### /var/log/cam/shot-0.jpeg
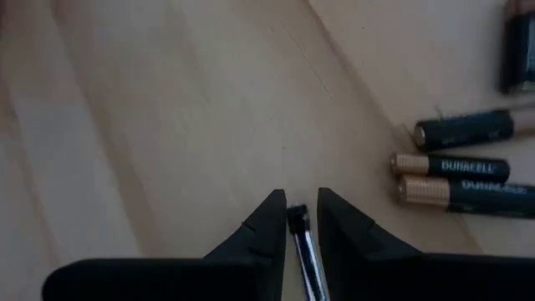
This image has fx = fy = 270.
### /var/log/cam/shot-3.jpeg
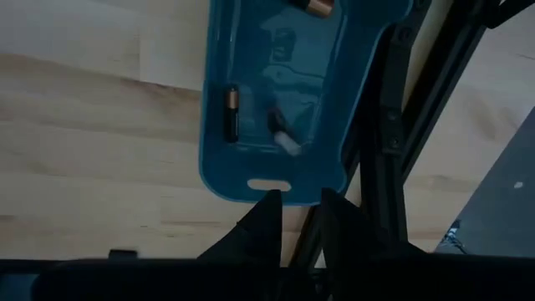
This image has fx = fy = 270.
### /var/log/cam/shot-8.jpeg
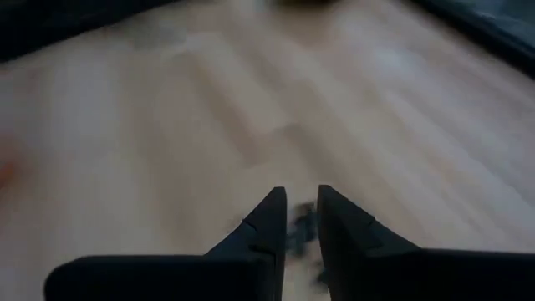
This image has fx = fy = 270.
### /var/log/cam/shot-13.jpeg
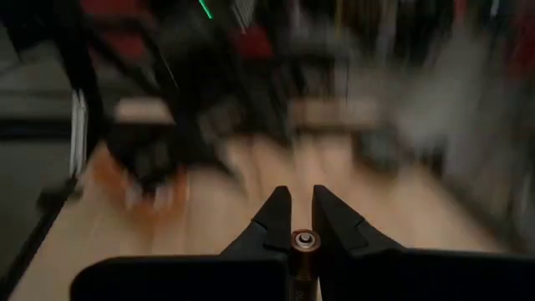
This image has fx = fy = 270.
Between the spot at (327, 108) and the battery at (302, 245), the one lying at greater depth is the spot at (327, 108).
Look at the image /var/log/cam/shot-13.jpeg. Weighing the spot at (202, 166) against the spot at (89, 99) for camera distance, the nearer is the spot at (202, 166).
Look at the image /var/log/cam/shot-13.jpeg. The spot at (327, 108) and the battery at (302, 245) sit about seven hundred ninety-one millimetres from each other.
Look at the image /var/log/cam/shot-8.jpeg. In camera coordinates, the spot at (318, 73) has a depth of three hundred twenty-seven millimetres.
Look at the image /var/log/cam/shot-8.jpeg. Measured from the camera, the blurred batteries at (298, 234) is two hundred twenty-six millimetres away.
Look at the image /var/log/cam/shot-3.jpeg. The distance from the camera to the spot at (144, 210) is two hundred fifty-five millimetres.
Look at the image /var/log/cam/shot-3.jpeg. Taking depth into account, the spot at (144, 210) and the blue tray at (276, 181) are one hundred thirty-five millimetres apart.
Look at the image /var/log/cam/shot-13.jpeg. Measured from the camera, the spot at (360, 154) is six hundred thirty-two millimetres away.
